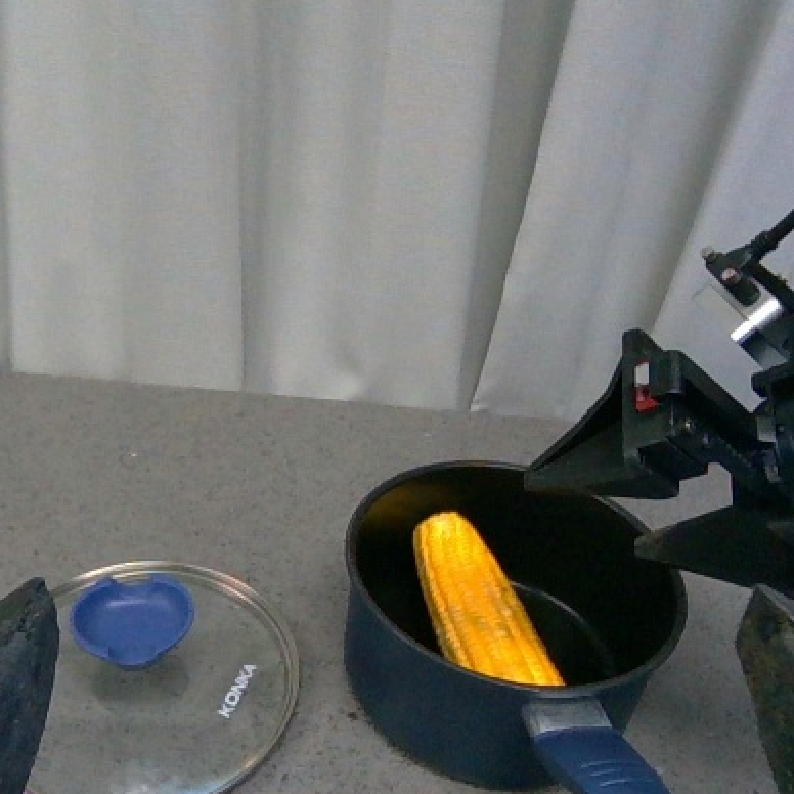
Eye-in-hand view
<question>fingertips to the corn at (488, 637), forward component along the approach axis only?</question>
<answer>about 22.1 centimeters</answer>
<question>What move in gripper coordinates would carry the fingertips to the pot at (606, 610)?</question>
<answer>right by 15.8 centimeters, down by 24.4 centimeters, forward by 28.5 centimeters</answer>
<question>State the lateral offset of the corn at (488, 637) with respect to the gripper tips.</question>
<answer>right by 7.4 centimeters</answer>
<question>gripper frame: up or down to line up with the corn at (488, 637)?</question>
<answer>down</answer>
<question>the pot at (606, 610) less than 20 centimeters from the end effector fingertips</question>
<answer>no</answer>
